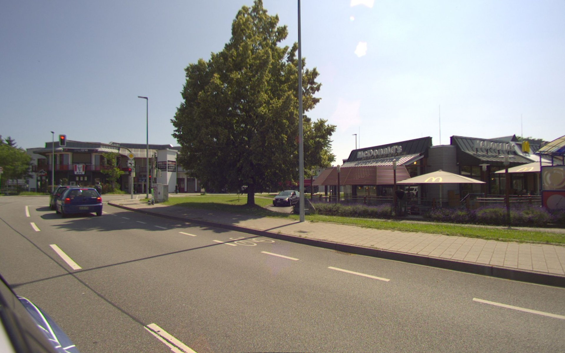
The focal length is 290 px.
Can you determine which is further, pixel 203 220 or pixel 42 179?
pixel 42 179

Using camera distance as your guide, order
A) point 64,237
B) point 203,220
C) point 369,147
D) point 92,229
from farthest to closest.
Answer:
point 369,147
point 203,220
point 92,229
point 64,237

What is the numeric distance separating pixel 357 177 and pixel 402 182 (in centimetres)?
310

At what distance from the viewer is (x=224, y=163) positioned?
18.6 metres

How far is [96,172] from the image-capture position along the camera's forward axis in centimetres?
4989

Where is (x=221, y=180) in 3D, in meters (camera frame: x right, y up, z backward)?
(-3.39, -0.26, -17.52)

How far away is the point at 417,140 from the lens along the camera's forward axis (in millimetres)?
24229

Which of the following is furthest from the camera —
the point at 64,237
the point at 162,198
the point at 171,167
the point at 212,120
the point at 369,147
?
the point at 171,167

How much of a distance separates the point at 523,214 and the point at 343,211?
28.4 feet

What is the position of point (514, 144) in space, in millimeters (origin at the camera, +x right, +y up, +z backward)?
(19634, 2509, -24409)

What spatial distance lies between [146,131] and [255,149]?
16845 mm

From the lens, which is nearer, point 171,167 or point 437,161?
point 437,161

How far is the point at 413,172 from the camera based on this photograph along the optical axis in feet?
94.6

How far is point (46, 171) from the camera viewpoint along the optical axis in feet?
157

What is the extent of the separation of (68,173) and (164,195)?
37771 mm

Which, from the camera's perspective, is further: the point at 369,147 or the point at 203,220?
the point at 369,147

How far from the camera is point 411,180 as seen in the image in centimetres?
1706

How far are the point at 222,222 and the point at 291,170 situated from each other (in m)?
7.15

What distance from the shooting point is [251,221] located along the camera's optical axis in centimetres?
1082

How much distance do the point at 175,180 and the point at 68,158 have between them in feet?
57.4

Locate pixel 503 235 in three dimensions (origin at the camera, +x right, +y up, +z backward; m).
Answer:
(5.51, -1.43, -7.20)

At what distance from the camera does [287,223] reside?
33.7ft

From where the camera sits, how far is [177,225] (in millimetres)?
11187
